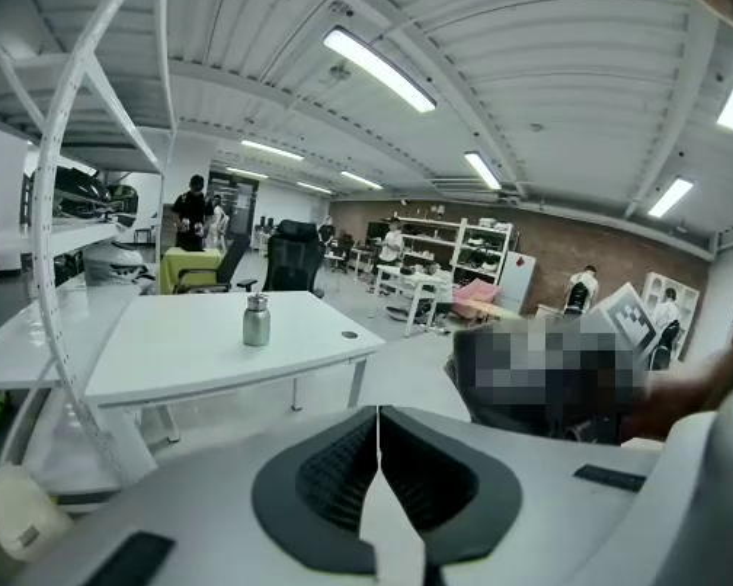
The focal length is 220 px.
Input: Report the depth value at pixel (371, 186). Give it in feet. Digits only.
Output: 18
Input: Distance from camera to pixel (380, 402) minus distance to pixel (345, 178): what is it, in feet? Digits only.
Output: -12
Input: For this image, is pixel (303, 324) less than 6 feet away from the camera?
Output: Yep.
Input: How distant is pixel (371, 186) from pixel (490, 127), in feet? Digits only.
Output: 12
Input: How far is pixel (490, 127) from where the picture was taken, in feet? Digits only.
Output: 7
